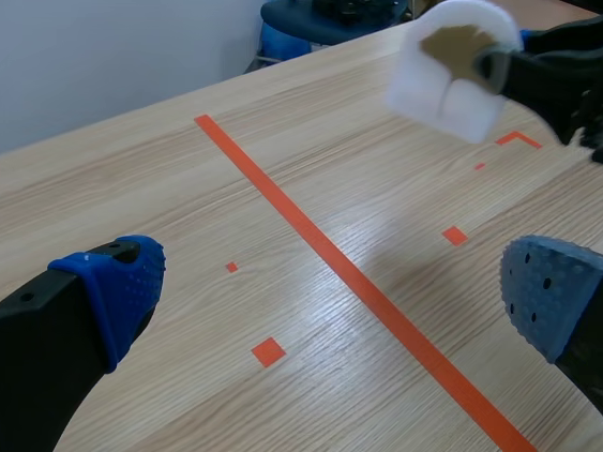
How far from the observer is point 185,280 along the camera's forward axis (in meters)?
0.369

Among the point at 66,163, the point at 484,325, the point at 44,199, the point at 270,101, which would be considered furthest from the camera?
the point at 270,101

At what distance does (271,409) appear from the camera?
29.5 centimetres

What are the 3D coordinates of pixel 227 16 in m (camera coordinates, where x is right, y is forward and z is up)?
(-0.266, 1.528, 0.755)

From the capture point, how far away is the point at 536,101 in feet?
0.891

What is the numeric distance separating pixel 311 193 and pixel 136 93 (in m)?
0.979

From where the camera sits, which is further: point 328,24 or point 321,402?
point 328,24

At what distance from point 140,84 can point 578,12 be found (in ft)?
3.535

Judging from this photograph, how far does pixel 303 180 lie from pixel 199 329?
20.0 cm

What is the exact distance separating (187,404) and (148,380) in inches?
1.44

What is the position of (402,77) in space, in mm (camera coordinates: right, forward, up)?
(77, 326, 114)

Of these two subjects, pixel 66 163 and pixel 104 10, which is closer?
pixel 66 163

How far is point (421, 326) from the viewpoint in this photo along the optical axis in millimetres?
343

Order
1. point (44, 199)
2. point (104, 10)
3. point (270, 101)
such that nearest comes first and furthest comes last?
point (44, 199)
point (270, 101)
point (104, 10)

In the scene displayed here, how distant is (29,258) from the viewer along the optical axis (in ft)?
1.252

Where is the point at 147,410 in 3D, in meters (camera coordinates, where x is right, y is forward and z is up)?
(-0.109, 0.292, -0.131)

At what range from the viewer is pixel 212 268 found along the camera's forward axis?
1.244 feet

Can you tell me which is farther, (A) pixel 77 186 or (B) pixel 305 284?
(A) pixel 77 186

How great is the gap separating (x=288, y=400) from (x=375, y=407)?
0.205 ft

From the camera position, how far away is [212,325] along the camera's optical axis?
34.0cm

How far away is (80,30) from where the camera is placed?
0.991m

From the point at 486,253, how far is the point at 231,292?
0.240m

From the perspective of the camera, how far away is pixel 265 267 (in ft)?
1.248
